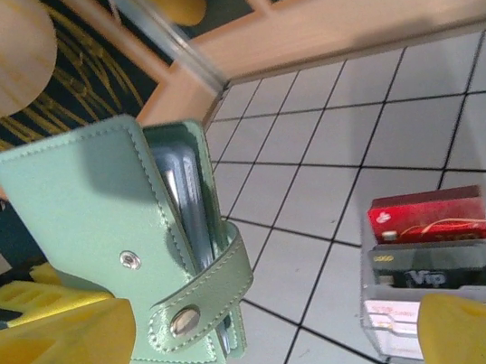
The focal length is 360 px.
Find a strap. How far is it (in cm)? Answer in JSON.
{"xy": [221, 275], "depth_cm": 12.9}
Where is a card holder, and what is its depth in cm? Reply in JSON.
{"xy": [76, 207], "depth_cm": 12.9}
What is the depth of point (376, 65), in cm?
52.0
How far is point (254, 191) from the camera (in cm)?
54.7
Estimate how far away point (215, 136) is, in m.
0.72
